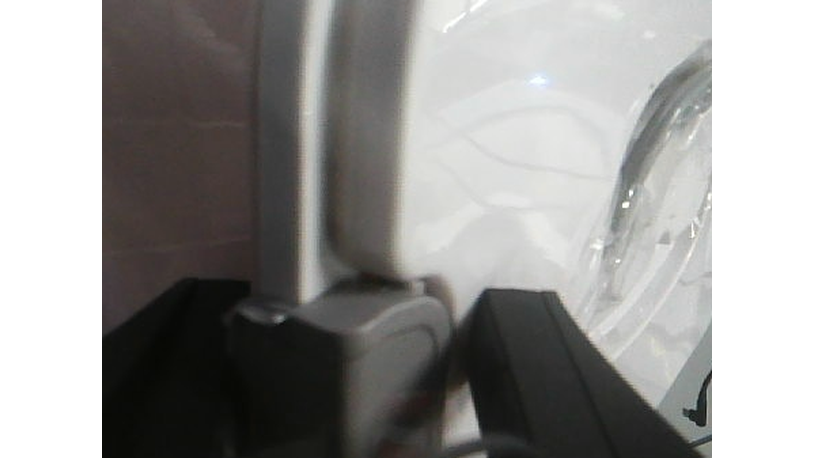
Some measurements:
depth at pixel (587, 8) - 129 mm
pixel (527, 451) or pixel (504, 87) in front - pixel (527, 451)
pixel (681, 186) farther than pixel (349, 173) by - 141 mm
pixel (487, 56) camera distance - 103 mm
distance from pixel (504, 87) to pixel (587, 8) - 32 mm
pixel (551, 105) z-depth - 135 mm
